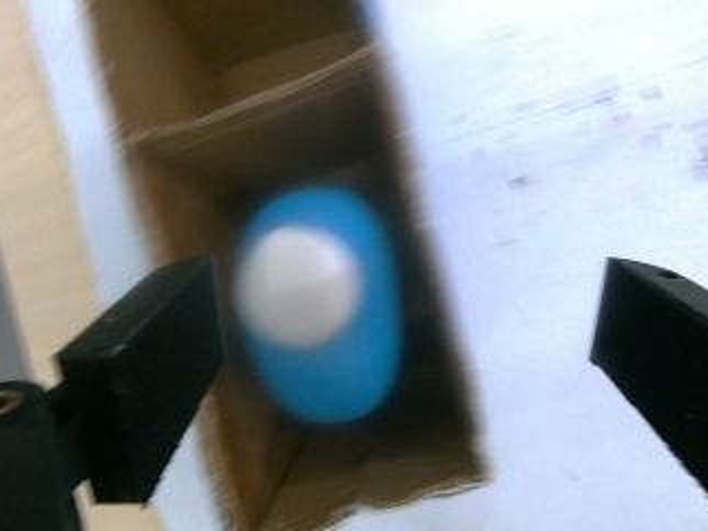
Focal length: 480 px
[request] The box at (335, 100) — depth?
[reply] About 188mm.
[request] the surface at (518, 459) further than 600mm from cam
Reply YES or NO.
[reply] NO
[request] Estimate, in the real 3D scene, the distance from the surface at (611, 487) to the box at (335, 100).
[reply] approx 300mm
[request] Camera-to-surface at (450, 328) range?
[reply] That's 320mm.
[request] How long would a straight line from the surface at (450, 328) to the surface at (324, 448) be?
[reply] Just about 121mm.
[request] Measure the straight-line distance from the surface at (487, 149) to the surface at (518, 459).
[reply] Estimated: 207mm.
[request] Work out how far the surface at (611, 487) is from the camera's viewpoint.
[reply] That's 310mm.
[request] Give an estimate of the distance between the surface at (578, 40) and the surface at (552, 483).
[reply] Around 294mm, point to point.
